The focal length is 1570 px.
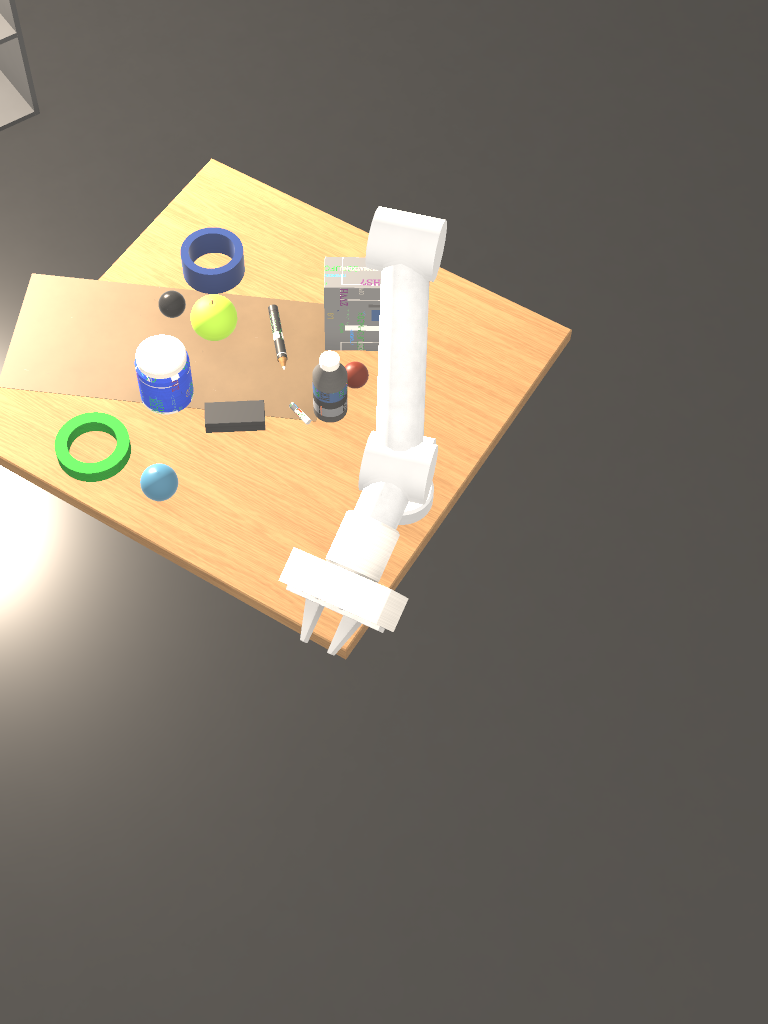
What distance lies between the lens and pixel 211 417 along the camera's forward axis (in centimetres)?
242.2

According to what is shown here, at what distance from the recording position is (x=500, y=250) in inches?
137.06

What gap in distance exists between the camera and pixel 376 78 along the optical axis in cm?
376.2

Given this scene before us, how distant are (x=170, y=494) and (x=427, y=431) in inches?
16.24

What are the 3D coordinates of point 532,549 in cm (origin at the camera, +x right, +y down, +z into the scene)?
(29.1, 7.3, 307.3)

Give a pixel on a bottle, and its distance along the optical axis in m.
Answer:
(329, 388), 2.375 m

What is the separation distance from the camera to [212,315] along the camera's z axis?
247.7 centimetres

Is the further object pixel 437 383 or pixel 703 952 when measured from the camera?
pixel 703 952

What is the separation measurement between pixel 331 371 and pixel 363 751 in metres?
0.806

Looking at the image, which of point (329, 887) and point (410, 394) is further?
point (329, 887)

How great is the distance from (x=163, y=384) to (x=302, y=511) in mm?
287

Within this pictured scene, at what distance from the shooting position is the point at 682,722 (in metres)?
2.883

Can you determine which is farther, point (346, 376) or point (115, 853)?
point (115, 853)

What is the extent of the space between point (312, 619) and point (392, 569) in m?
0.471

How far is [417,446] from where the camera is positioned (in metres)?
1.845

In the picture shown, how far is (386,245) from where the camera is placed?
1795mm

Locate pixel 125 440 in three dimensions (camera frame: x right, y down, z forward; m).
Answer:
(-0.395, -0.109, 2.398)

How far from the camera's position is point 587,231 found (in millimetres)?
3516
